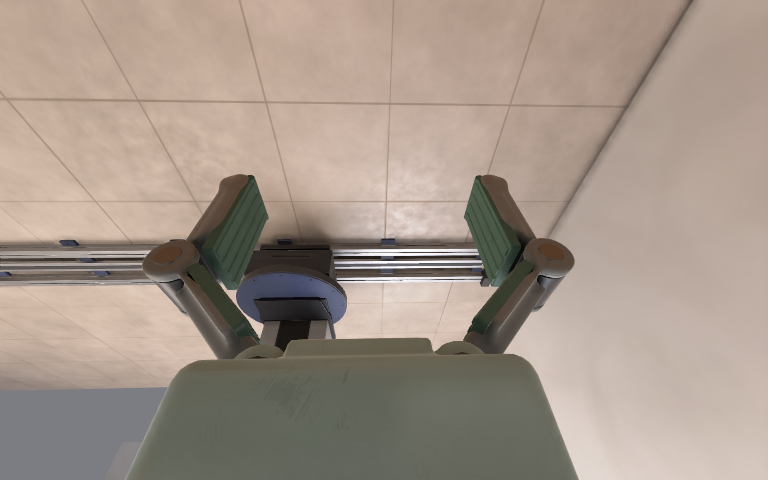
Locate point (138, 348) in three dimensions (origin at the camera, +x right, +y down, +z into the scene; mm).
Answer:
(-1650, 729, 1925)

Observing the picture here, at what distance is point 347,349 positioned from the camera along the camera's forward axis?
0.202 ft

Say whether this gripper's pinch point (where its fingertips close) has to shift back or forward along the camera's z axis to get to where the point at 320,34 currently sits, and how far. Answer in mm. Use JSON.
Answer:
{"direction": "forward", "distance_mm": 586}

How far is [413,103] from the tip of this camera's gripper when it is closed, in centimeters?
81.3

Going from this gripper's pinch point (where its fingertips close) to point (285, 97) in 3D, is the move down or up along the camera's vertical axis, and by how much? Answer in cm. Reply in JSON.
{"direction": "up", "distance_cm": 38.9}

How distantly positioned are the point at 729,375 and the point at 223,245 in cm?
100.3

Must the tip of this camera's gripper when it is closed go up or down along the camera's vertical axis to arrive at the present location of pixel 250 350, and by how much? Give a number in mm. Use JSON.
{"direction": "down", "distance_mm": 47}

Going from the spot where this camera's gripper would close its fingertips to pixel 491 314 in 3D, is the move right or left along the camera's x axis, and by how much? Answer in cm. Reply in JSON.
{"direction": "right", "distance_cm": 3.7}

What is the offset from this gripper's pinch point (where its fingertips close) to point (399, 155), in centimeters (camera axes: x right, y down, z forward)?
(6.0, -26.4, 83.0)

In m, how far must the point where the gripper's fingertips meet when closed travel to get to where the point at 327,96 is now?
0.809

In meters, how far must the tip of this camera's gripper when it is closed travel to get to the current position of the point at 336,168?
0.902

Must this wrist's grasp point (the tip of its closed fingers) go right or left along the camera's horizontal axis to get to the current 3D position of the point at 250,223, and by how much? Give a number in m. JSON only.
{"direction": "left", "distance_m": 0.048}

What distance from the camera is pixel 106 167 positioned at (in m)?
0.965

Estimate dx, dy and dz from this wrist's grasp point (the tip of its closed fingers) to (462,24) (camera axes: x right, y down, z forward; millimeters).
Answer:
(204, -517, 579)

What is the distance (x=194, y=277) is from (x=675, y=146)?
1057 millimetres

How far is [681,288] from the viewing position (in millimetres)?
718

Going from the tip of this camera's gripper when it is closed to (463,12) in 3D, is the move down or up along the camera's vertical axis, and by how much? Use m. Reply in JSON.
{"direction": "up", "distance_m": 0.533}

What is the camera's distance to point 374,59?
76.3 centimetres

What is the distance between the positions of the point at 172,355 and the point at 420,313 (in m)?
1.776

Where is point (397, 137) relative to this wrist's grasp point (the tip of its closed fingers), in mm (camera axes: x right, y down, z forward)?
(51, -308, 785)
